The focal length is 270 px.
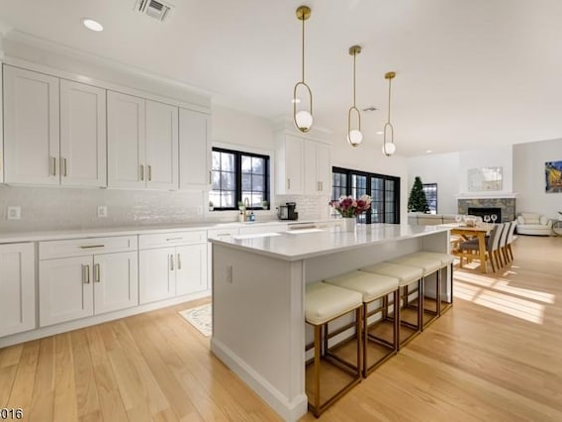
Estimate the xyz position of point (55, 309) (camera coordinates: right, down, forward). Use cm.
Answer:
(-207, 91, 256)

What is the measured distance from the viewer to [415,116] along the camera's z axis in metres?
4.77

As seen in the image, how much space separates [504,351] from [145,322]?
10.9 feet

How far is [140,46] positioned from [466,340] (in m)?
4.14

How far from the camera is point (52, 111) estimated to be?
8.89ft

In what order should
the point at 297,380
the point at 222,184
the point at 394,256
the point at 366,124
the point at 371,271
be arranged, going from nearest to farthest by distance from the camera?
the point at 297,380 → the point at 371,271 → the point at 394,256 → the point at 222,184 → the point at 366,124

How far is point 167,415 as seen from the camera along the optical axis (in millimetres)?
1614

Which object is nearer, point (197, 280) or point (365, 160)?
point (197, 280)

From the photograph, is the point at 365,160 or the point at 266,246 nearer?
the point at 266,246

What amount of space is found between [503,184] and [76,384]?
1299cm

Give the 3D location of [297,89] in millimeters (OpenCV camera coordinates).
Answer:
(223, -1619, 3640)

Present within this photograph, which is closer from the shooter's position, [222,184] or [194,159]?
[194,159]

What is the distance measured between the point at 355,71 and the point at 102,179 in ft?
10.2

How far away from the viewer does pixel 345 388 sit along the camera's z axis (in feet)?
5.92

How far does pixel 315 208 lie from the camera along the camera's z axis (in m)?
5.66

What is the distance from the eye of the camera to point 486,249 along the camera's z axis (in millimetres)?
4962

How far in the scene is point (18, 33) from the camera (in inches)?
98.2

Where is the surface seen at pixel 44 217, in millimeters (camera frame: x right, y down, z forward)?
(-2494, 67, 2928)

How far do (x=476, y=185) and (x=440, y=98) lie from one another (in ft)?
28.5

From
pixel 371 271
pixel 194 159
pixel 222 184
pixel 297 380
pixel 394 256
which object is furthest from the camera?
pixel 222 184

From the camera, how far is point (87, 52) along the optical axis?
9.19ft

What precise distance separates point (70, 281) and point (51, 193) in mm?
1027

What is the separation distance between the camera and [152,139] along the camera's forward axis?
335cm
